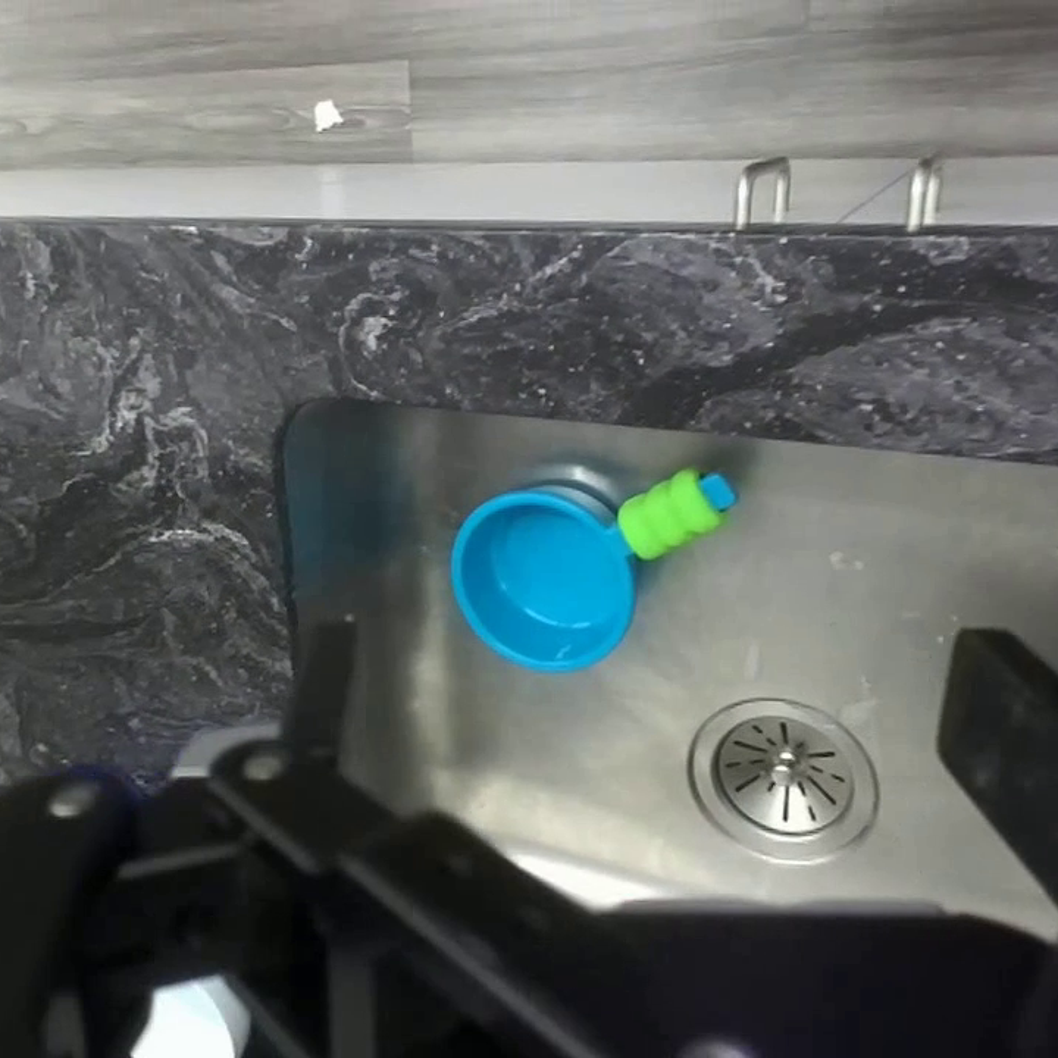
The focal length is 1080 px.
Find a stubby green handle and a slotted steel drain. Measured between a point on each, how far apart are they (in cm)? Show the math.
Stubby green handle: pixel (667, 517), depth: about 60.3 cm
Slotted steel drain: pixel (785, 778), depth: about 68.3 cm
Offset across the image: about 18.6 cm
Depth offset = 68.3 - 60.3 = 8.0 cm
Straight-line distance = sqrt(offset across the image^2 + depth offset^2) = sqrt(18.6^2 + 8.0^2) = 20.2 cm
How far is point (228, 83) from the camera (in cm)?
139.5
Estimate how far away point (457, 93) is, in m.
1.315
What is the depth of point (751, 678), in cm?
66.8
